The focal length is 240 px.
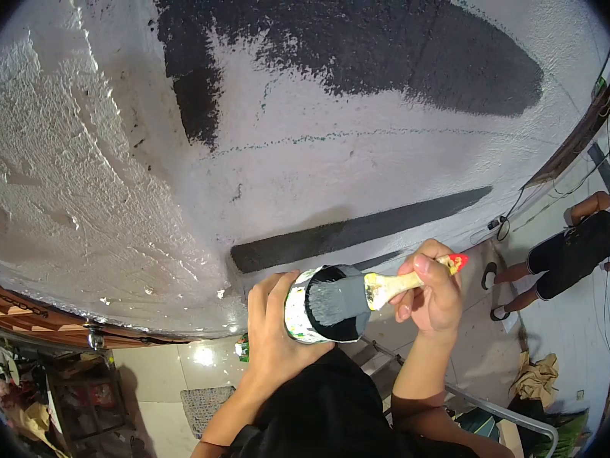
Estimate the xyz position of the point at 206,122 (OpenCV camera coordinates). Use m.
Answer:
(-0.071, -0.076, 0.145)

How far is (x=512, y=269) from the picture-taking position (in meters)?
1.74

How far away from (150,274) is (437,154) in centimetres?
38.2

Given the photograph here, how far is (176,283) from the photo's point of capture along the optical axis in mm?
268

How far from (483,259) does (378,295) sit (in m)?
2.45

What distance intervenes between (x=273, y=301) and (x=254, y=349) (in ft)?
0.25

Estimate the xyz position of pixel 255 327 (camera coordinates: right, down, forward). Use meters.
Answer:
(-0.058, 0.117, 0.257)

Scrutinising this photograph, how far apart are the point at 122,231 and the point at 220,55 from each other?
145mm

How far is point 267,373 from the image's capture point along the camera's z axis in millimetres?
240

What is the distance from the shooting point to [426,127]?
0.21 metres

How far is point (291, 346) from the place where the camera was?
0.25 metres

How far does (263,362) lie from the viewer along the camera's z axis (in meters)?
0.24

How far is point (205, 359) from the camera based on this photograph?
3.913 feet

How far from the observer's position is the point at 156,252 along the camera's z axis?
0.19 metres

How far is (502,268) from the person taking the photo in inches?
67.99

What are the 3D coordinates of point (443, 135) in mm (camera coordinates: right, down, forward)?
(168, -111, 231)

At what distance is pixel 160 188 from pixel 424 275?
22.5cm
